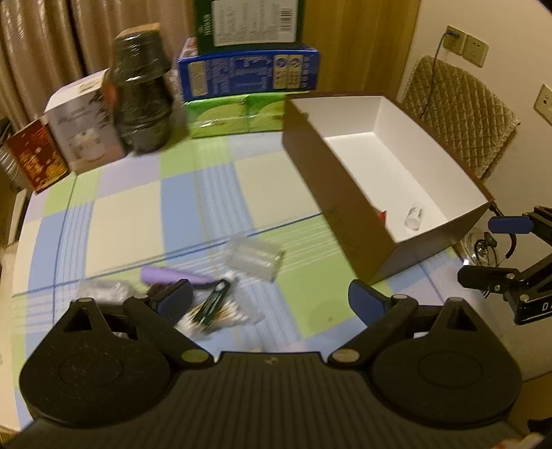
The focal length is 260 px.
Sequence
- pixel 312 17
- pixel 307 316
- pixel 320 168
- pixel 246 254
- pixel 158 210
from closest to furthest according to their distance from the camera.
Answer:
pixel 307 316 < pixel 246 254 < pixel 320 168 < pixel 158 210 < pixel 312 17

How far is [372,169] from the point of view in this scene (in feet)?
1.642

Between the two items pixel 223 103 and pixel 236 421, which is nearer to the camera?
pixel 236 421

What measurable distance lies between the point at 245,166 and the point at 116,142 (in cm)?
29.1

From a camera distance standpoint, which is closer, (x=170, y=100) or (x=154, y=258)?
(x=154, y=258)

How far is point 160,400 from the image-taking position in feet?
0.138

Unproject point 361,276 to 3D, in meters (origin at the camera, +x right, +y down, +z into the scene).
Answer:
(0.127, 0.079, 0.343)

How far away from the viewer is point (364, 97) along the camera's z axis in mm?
492

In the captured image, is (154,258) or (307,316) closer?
(307,316)

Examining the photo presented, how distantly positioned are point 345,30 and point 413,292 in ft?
2.427

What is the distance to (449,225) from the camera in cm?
27.8

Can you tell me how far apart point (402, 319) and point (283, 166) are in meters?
0.443

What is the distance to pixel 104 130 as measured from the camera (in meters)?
0.428

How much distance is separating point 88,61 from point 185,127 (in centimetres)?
104.6

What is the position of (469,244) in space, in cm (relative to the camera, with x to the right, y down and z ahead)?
(57.9, 6.9, 58.5)

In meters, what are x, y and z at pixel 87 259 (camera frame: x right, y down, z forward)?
(-0.307, 0.065, 0.348)

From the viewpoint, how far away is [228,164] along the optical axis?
49.4 cm

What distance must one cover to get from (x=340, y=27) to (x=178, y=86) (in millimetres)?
516

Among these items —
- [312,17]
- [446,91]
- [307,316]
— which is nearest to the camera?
[307,316]

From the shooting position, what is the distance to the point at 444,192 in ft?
1.354

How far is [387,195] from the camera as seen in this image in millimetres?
456

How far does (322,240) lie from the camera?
0.395m

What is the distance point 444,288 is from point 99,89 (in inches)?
27.63
